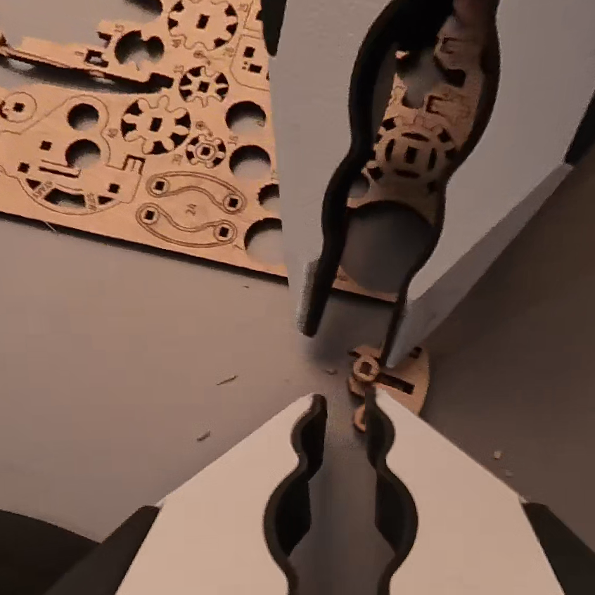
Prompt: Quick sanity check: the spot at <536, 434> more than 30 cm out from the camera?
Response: No.

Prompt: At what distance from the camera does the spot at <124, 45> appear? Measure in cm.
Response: 22.8 cm from the camera.

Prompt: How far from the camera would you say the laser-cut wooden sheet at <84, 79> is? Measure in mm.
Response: 222 mm.

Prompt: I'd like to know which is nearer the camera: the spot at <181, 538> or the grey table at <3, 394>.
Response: It looks like the spot at <181, 538> is nearer.

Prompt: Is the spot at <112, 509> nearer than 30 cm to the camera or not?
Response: Yes.

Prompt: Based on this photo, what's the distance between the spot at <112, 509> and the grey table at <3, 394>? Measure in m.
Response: They're about 0.048 m apart.

